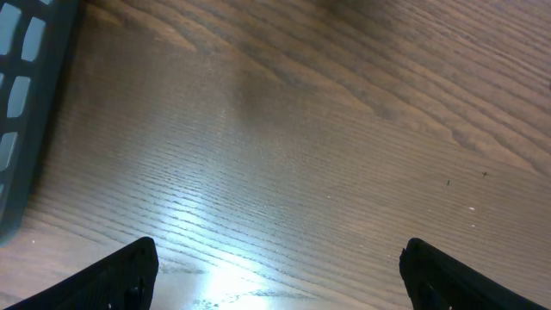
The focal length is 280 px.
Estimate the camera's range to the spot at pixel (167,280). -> Roughly 9.8 in from the viewpoint.
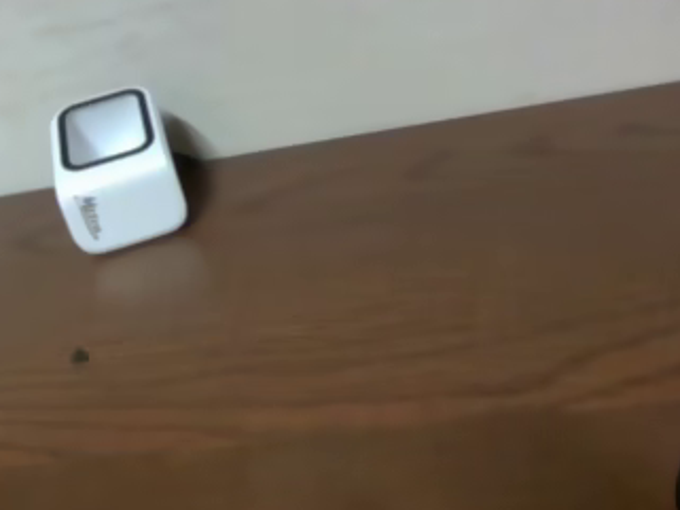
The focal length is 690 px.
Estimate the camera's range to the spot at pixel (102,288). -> Roughly 18.7 in from the viewpoint.
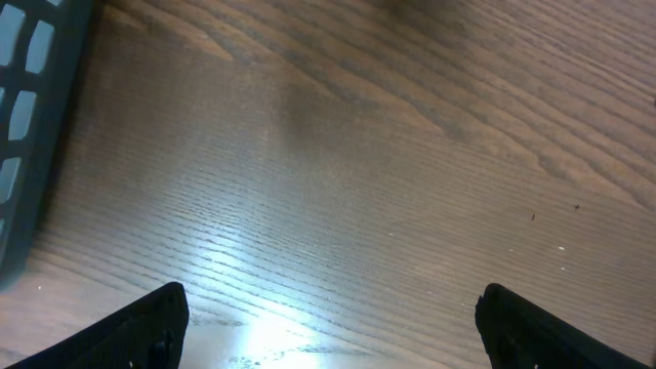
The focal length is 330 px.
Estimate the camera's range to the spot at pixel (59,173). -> Roughly 8.9 in from the viewpoint.
